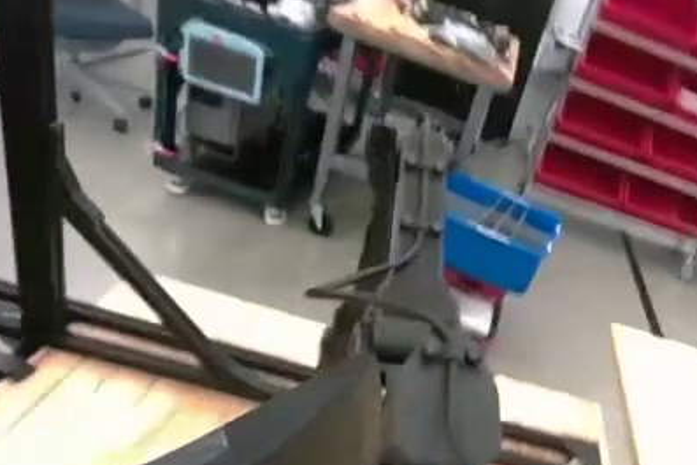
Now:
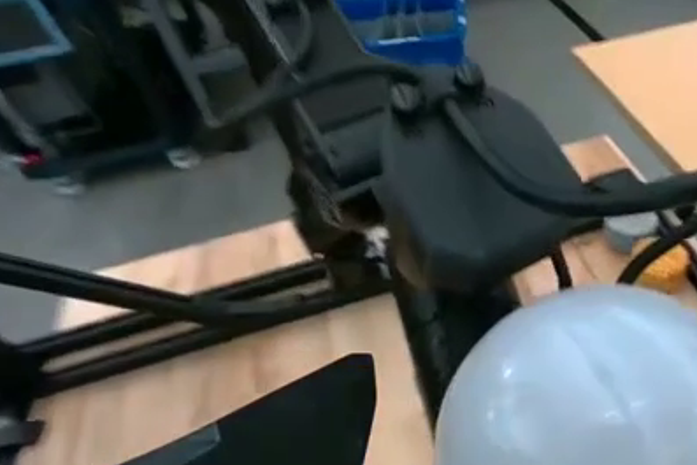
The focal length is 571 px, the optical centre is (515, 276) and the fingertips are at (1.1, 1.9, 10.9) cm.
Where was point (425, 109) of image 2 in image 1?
[440, 358]
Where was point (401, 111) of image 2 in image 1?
[426, 352]
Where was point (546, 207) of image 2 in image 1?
[459, 458]
